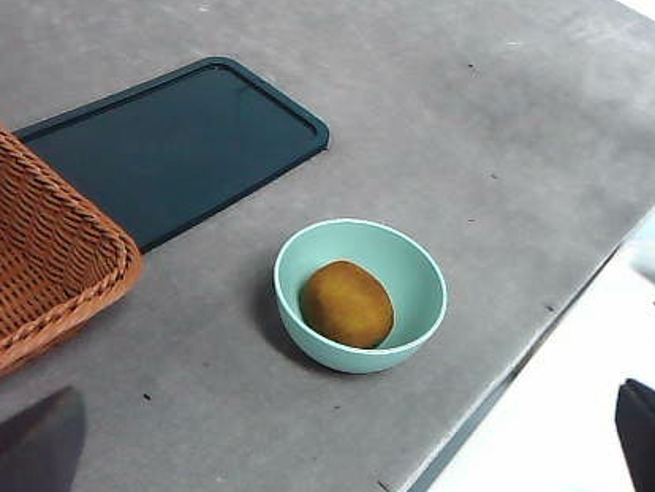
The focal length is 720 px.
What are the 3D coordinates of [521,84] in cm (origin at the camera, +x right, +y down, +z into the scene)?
(22.4, -18.7, 82.2)

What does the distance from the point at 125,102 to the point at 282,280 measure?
0.27m

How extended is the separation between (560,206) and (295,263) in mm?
300

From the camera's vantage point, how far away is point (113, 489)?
16.40 inches

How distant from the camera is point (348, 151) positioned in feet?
2.22

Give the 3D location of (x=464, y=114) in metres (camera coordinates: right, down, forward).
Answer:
(0.146, -0.140, 0.757)

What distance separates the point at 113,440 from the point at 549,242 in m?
0.40

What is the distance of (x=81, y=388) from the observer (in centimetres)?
45.5

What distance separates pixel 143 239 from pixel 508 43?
55.8 cm

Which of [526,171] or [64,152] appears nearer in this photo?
[64,152]

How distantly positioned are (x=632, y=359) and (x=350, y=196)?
26.6 centimetres

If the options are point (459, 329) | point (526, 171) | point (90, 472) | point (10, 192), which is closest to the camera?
point (90, 472)

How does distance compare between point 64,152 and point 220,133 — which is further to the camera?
point 220,133

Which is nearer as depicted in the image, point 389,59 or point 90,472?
point 90,472

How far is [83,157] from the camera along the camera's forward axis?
598 millimetres

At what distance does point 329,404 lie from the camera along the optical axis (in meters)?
0.48

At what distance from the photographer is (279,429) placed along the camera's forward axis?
0.46 m

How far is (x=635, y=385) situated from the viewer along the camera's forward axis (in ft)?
0.39

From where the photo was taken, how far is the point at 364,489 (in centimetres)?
44.5

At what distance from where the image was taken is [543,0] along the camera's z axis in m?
0.99

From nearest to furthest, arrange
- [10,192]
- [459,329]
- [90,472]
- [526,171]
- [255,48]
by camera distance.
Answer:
[90,472] → [10,192] → [459,329] → [526,171] → [255,48]

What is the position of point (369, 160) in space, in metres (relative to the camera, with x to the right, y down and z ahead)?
(0.039, -0.080, 0.672)

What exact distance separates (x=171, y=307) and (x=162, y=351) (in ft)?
0.12
